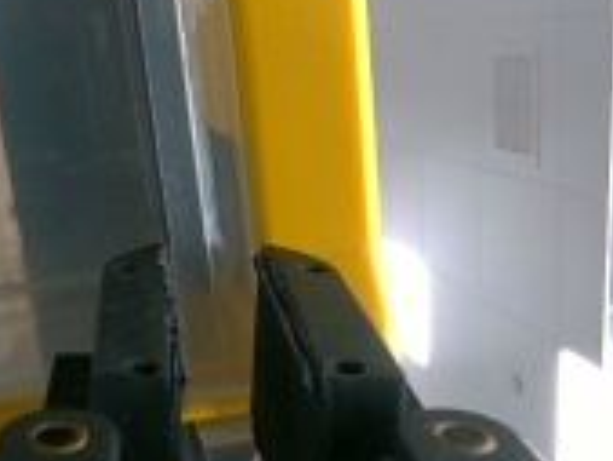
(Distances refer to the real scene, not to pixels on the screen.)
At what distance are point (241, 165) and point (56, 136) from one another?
2.3 centimetres

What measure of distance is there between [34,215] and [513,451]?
59 mm

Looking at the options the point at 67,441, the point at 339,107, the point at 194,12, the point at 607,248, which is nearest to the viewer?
the point at 67,441

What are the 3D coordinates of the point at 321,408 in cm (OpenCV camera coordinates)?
(0.1, 1.6, 7.4)

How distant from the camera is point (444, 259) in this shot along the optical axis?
2904 millimetres

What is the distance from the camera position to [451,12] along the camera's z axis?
8.343 ft

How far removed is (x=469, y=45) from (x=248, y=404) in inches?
99.53

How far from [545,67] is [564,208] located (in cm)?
39.6

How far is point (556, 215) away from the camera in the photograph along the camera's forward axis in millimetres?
2407

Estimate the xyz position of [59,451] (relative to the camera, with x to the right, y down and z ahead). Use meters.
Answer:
(-0.021, 0.019, 0.064)

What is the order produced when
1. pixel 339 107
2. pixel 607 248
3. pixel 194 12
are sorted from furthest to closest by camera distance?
pixel 607 248, pixel 339 107, pixel 194 12

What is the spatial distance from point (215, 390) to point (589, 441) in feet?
8.410

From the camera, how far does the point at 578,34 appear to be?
7.065 feet

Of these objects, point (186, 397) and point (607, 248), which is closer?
point (186, 397)

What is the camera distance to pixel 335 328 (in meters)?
0.080

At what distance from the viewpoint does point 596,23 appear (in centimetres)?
209.2

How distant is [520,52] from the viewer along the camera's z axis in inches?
92.43

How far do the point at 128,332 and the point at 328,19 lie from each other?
50 mm

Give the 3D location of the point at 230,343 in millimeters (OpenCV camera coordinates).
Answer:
(-9, 14, 95)

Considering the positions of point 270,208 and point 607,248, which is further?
point 607,248

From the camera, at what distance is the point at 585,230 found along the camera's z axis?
2.337 metres

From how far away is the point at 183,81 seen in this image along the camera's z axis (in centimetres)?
8.8
